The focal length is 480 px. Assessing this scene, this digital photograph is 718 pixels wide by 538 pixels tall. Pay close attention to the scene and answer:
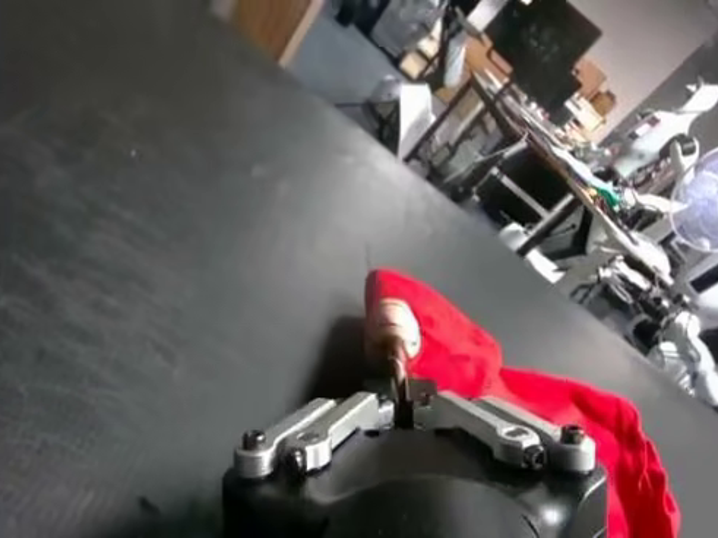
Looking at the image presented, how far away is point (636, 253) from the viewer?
1.501 m

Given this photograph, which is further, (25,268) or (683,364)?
(683,364)

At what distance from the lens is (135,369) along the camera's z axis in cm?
17.7

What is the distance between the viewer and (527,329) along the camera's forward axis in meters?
0.458

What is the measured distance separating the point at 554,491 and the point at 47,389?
15.9cm

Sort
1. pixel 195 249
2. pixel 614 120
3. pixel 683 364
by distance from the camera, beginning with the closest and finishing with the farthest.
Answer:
pixel 195 249 → pixel 683 364 → pixel 614 120

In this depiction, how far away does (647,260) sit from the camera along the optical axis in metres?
1.518

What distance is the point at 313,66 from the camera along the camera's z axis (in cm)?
354.1

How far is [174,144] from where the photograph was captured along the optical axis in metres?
0.292

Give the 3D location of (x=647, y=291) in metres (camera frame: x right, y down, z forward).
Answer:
(0.958, 0.075, 1.549)

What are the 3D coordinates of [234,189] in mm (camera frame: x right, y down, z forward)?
(-76, -49, 300)

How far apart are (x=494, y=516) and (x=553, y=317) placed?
441 millimetres

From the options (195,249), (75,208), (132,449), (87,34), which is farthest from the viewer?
(87,34)

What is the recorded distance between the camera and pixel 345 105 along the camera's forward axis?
11.002 feet

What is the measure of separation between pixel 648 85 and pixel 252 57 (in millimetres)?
7069

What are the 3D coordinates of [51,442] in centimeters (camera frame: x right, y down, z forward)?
(-9.1, 5.1, 14.5)

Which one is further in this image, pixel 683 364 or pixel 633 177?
pixel 633 177

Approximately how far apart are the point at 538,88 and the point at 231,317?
2.085 meters

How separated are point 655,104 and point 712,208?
5670mm

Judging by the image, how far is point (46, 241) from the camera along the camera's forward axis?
0.624 feet

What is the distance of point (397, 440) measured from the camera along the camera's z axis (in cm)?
17.1

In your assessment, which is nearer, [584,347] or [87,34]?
[87,34]

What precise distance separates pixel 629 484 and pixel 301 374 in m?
0.205
